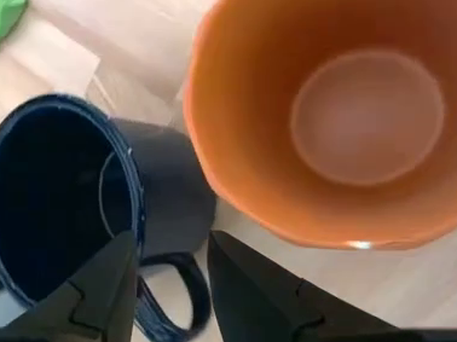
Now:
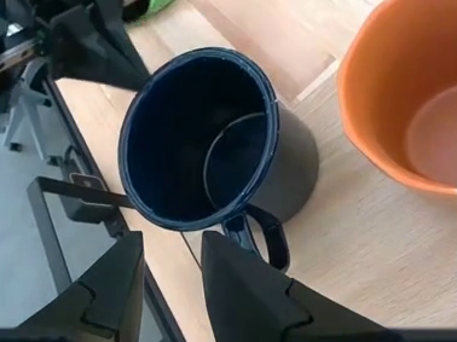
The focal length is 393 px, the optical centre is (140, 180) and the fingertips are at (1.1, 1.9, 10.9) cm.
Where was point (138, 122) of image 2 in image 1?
out of view
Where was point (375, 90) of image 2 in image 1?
[233, 89]
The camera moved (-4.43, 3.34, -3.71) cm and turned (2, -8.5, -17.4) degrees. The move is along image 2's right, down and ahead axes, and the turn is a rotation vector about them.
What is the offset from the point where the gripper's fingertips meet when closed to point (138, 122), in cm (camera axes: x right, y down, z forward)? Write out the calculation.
Match in image 1: out of view, so can't triangulate
Estimated depth ≈ 24.0 cm
Right of the camera = (x − centre x) × depth ÷ focal length = (138 − 140) × 24.0 ÷ 393 = -0.1 cm
Down from the camera = (y − centre y) × depth ÷ focal length = (122 − 180) × 24.0 ÷ 393 = -3.5 cm
Offset = (right, down, depth) − fingertips = (-0.1, -3.5, 24.0) − (1.1, 1.9, 10.9) = (-1.2, -5.4, 13.1) cm
Between the fingers? no
